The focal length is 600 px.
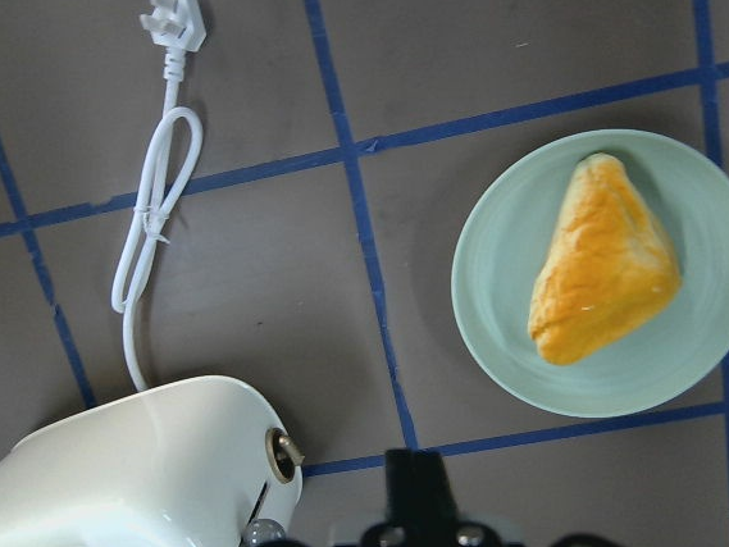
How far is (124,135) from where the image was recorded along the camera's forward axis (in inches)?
16.37

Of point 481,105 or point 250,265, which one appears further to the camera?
point 250,265

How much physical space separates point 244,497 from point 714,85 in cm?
39.4

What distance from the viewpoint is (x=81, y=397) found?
0.477m

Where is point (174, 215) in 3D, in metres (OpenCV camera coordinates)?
(-0.136, -0.041, 0.429)

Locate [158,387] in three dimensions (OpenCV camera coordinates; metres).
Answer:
(-0.156, 0.086, 0.452)

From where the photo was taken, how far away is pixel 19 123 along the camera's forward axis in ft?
1.375

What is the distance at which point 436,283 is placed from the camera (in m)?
0.429

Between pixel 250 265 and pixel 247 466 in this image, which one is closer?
pixel 247 466

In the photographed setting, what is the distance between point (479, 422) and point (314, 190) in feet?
0.707

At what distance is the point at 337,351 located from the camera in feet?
1.475

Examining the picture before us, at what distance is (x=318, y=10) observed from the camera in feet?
1.261

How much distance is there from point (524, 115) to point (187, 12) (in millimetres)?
226

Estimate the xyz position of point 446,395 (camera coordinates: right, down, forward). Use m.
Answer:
(0.062, 0.092, 0.452)

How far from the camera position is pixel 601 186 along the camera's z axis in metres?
0.369

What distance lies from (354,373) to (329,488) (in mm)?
105

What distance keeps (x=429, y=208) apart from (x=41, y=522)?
299 mm

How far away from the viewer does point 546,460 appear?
1.512ft

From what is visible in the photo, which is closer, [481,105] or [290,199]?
[481,105]

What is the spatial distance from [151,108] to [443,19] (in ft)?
0.671

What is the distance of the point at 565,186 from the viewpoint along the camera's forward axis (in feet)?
1.297
